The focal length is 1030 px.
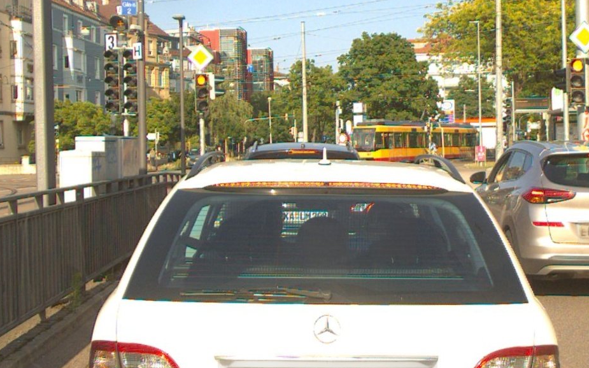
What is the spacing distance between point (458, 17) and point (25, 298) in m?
64.2

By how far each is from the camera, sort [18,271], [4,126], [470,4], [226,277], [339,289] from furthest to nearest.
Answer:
1. [4,126]
2. [470,4]
3. [18,271]
4. [226,277]
5. [339,289]

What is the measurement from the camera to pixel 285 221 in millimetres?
3508

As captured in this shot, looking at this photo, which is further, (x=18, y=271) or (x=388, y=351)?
(x=18, y=271)

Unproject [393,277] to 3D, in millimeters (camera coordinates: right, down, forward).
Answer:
(323, 290, 3345)

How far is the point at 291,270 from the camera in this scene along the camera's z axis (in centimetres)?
340

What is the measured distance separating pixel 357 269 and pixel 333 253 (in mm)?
160

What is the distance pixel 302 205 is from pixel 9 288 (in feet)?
13.1

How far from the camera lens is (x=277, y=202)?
3641mm

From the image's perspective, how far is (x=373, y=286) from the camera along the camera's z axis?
3.32 m

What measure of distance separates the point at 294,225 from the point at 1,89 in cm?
7996

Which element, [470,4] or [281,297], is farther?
[470,4]

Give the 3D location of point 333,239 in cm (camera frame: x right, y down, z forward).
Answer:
(13, 17, 342)

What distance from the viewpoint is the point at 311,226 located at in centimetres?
357

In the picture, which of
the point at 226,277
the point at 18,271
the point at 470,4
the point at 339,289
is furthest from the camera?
the point at 470,4

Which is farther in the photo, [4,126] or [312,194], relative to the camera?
[4,126]

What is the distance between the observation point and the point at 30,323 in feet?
26.0

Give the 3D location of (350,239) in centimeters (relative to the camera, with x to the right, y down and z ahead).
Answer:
(21, 19, 380)

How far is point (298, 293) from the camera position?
3301 millimetres

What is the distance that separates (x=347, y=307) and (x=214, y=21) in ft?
65.3

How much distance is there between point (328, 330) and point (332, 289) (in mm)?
126

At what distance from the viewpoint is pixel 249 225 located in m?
3.61

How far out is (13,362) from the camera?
21.6 feet
